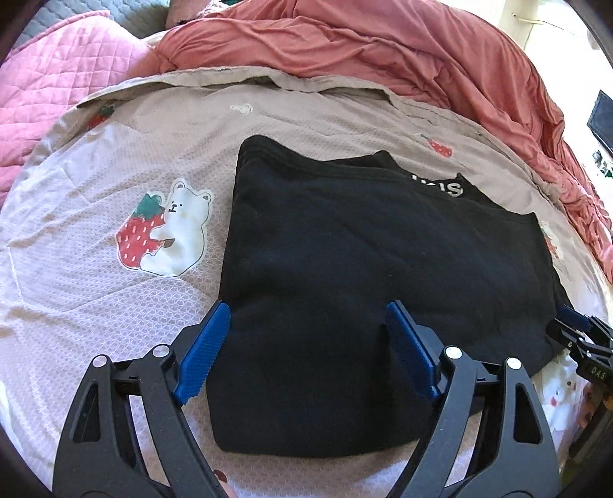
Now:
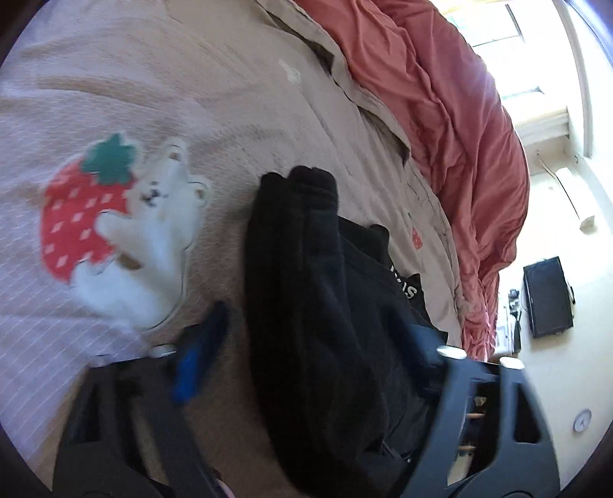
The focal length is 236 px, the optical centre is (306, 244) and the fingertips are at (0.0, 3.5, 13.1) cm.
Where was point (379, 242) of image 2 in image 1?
[377, 162]
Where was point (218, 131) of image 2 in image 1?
[203, 164]
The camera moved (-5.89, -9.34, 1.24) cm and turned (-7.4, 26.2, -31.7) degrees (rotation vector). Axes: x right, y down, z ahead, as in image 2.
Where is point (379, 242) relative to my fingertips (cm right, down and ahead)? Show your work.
In image 1: (377, 162)
Lens distortion: small
Corrected for the turn = (377, 162) rotated by (7.4, -26.2, 31.7) degrees = (313, 155)
Disparity in y = 155 - 242 = -87 px
Pixels from centre = 155 - 244 = -89 px
Depth = (focal length × move down - pixels from centre × move ahead) / disparity = (236 × (-9.34) - (-89) × 1.24) / (-87) = (-2204.24 - (-110.36)) / (-87) = -2093.88 / (-87) = 24.1 cm
Right of the camera ≈ 7.7 cm
Down from the camera ≈ -0.3 cm
Offset = (right, down, depth) - fingertips = (7.7, -0.3, 24.1) - (0.0, 3.5, 13.1) = (7.7, -3.8, 11.0) cm
If I closed now, would that point be between the fingertips? no
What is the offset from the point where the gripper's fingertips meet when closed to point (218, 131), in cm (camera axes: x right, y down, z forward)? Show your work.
In image 1: (203, 164)
Lens distortion: too large to triangulate
Estimated depth ≈ 12.6 cm
Right of the camera ≈ -5.4 cm
Down from the camera ≈ -6.9 cm
Offset = (right, down, depth) - fingertips = (-5.4, -6.9, 12.6) - (0.0, 3.5, 13.1) = (-5.4, -10.4, -0.5) cm
If I closed now, would that point be between the fingertips? no
